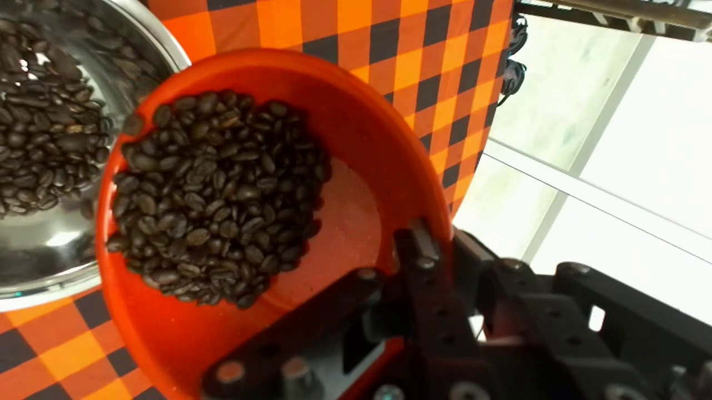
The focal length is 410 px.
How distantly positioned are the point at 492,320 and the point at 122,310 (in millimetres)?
143

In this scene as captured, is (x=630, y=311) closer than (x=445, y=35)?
Yes

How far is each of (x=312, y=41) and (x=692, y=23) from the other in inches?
50.89

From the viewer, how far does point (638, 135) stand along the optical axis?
284.2cm

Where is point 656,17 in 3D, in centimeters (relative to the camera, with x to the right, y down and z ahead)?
(88.6, -54.4, 120.8)

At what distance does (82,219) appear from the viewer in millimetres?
292

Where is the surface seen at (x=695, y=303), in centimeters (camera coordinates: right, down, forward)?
(194.2, 58.9, 234.4)

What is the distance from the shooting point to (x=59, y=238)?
285 millimetres

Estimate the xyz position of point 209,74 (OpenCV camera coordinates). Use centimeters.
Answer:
(-5.7, -4.9, 15.9)

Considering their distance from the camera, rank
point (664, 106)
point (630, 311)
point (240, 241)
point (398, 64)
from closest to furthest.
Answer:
point (630, 311), point (240, 241), point (398, 64), point (664, 106)

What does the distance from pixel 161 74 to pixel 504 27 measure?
45.2 cm

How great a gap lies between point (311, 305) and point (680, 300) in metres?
3.03

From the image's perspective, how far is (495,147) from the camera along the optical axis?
246.0cm

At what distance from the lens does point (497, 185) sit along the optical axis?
2.64 m

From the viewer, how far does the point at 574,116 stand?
2.88 metres

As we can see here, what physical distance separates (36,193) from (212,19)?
0.17 meters

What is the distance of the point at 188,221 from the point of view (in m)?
0.17

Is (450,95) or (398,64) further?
(450,95)

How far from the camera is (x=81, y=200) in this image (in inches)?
11.34

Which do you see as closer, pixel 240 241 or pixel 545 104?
pixel 240 241

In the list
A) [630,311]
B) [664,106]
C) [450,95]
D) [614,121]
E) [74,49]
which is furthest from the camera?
[614,121]

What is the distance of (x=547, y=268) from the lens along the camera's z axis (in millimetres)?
2963
